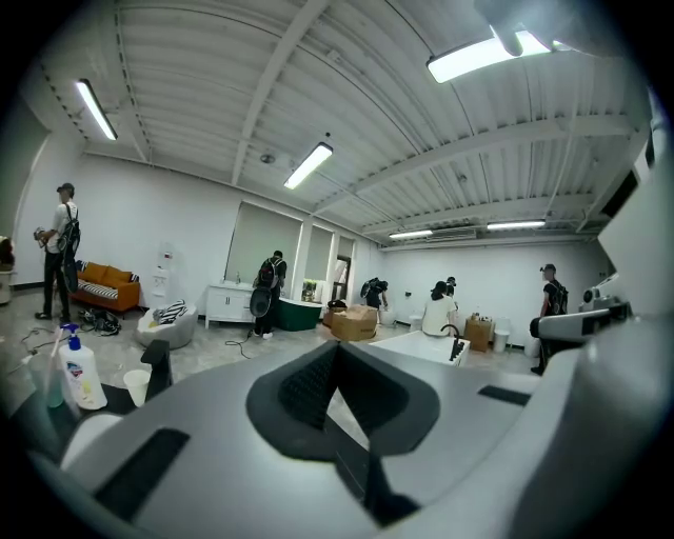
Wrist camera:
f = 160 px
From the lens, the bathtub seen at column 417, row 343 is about 5.4ft away.
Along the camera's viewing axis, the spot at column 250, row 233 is 10.2ft out.
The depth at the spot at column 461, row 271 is 11.8ft.
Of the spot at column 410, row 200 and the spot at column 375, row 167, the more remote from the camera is the spot at column 410, row 200.
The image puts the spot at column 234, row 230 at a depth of 9.5ft.
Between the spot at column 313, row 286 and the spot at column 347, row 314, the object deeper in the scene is the spot at column 313, row 286.
